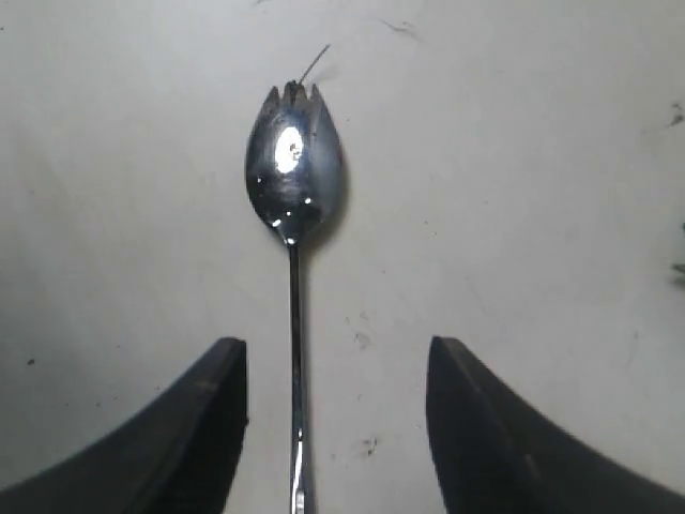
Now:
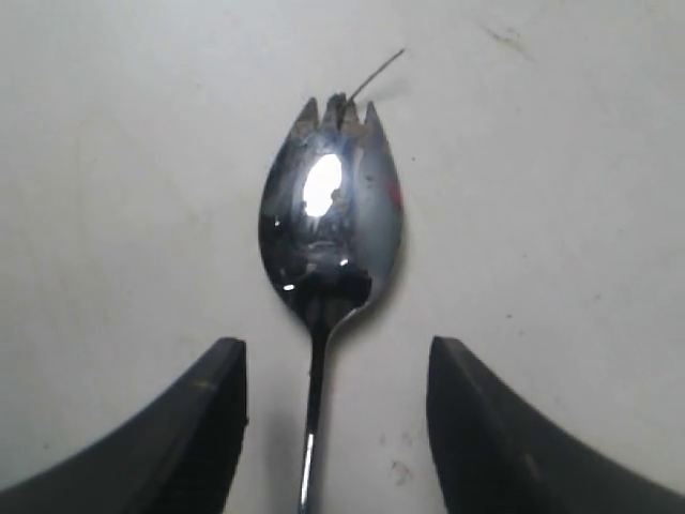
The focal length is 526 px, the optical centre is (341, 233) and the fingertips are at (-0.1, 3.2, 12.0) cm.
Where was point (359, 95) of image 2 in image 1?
[305, 80]
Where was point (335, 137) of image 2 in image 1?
[289, 109]
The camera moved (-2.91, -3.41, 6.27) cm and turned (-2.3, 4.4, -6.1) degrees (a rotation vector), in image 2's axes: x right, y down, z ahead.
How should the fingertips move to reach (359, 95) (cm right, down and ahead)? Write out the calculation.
Same point in image 1: (305, 80)
Lens distortion: small
Corrected for the turn = (305, 80) rotated by (2.3, -4.4, 6.1) degrees = (281, 50)
Disparity in x = 281 − 359 = -78 px
Pixels from centre = 281 − 341 = -60 px
Depth = (focal length × move right − pixels from centre × move ahead) ÷ disparity = (526 × (-2.91) − (-60) × 6.27) ÷ (-78) = (-1530.66 − (-376.2)) ÷ (-78) = -1154.46 ÷ (-78) = 14.8 cm
Right of the camera = (x − centre x) × depth ÷ focal length = (359 − 341) × 14.8 ÷ 526 = 0.5 cm
Down from the camera = (y − centre y) × depth ÷ focal length = (95 − 233) × 14.8 ÷ 526 = -3.9 cm
From the fingertips = (right, down, depth) − fingertips = (0.5, -3.9, 14.8) − (-0.1, 3.2, 12.0) = (0.6, -7.1, 2.8) cm
Between the fingers? no
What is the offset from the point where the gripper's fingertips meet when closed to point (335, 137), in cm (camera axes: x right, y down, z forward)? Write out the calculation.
Same point in image 1: (289, 109)
Lens distortion: small
Corrected for the turn = (289, 109) rotated by (2.3, -4.4, 6.1) degrees = (262, 78)
Disparity in x = 262 − 335 = -73 px
Pixels from centre = 262 − 341 = -79 px
Depth = (focal length × move right − pixels from centre × move ahead) ÷ disparity = (526 × (-2.91) − (-79) × 6.27) ÷ (-73) = (-1530.66 − (-495.33)) ÷ (-73) = -1035.33 ÷ (-73) = 14.2 cm
Right of the camera = (x − centre x) × depth ÷ focal length = (335 − 341) × 14.2 ÷ 526 = -0.2 cm
Down from the camera = (y − centre y) × depth ÷ focal length = (137 − 233) × 14.2 ÷ 526 = -2.6 cm
From the fingertips = (right, down, depth) − fingertips = (-0.2, -2.6, 14.2) − (-0.1, 3.2, 12.0) = (-0.1, -5.8, 2.2) cm
Between the fingers? no
